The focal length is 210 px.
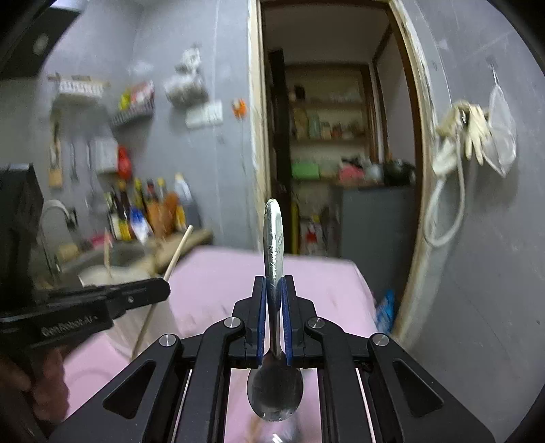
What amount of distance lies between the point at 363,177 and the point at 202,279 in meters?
1.248

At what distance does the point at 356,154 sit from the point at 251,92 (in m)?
1.504

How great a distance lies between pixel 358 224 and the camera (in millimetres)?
1103

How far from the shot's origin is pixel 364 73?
146.6cm

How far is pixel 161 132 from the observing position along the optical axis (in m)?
0.822

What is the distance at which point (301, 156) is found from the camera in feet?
6.582

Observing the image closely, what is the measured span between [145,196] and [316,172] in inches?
56.91

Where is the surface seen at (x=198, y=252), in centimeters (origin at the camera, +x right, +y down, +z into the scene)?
(-22.9, 7.8, 63.4)

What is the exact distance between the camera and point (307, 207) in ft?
6.779

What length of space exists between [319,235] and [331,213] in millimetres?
387

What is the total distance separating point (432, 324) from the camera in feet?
2.308

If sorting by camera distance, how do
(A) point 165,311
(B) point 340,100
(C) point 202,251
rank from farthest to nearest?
(B) point 340,100
(C) point 202,251
(A) point 165,311

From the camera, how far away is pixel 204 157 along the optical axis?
816 mm

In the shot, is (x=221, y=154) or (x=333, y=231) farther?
(x=333, y=231)

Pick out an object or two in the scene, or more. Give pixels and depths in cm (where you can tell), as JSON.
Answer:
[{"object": "metal spoon", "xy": [274, 245]}, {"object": "chopstick", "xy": [177, 256]}, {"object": "doorway", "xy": [327, 153], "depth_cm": 193.7}, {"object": "sink", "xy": [112, 256]}]

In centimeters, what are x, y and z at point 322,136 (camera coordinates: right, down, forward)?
(49.6, -87.5, 184.4)

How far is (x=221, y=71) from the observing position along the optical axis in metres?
0.689

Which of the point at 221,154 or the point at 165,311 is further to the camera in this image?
the point at 221,154
